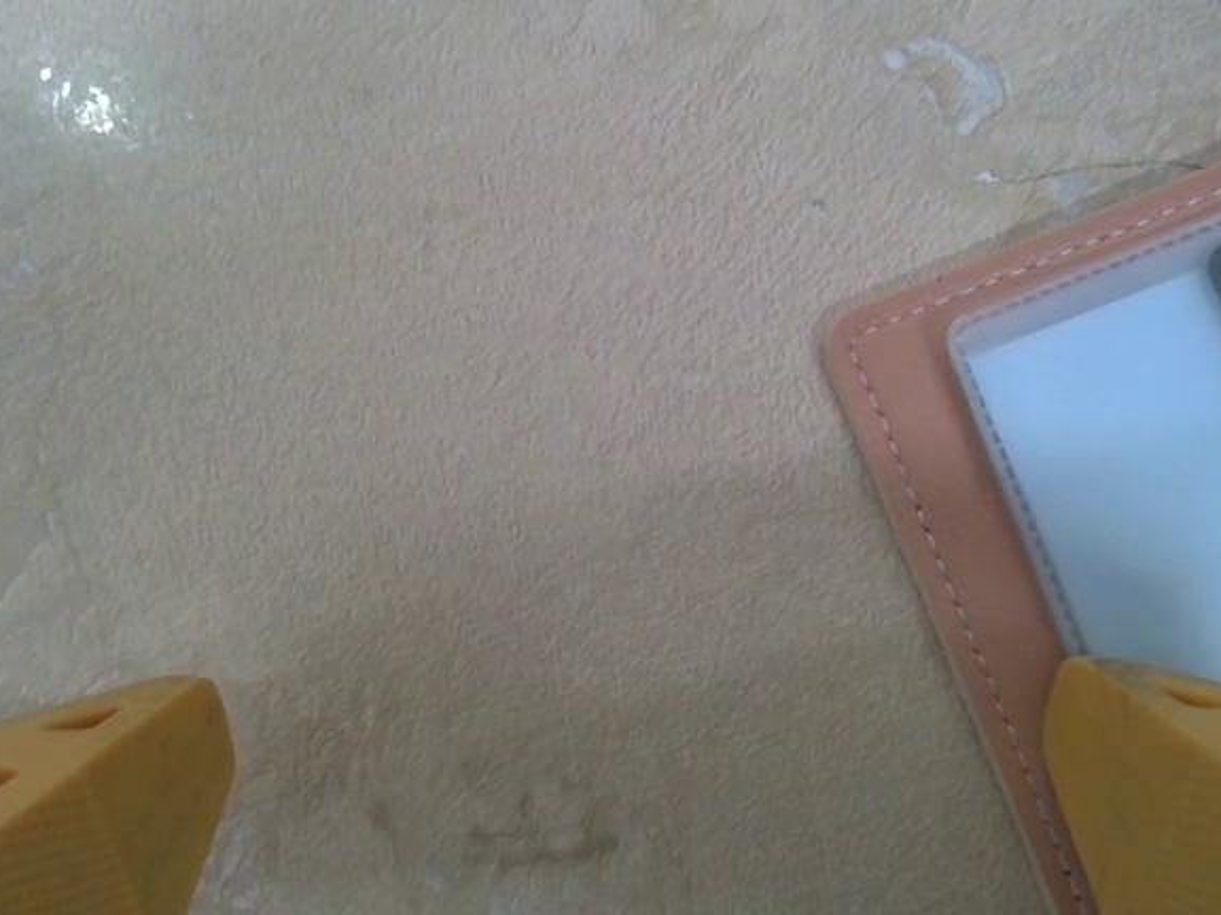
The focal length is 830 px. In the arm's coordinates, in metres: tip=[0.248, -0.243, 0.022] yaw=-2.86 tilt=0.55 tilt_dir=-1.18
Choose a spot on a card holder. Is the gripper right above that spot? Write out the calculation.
Card holder: at (1069, 416)
Spot straight below the gripper: (632, 686)
Error right in the picture ≈ 0.050 m
Error up in the picture ≈ 0.033 m
Picture right, in the arm's axes = (cos(yaw), sin(yaw)) = (cos(-2.86), sin(-2.86)) = (-0.961, -0.278)
Picture up, in the arm's axes = (-sin(yaw), cos(yaw)) = (0.278, -0.961)
Move = error right × picture right + error up × picture up = 0.050 × (-0.961, -0.278) + 0.033 × (0.278, -0.961) = (-0.039, -0.046) m
New position = tip + move = (0.248, -0.243) + (-0.039, -0.046) = (0.209, -0.289) m
Distance to move = √((-0.039)² + (-0.046)²) = 0.060 m
Lined up (within 0.02 m)? 0.060 ≥ 0.02, so no
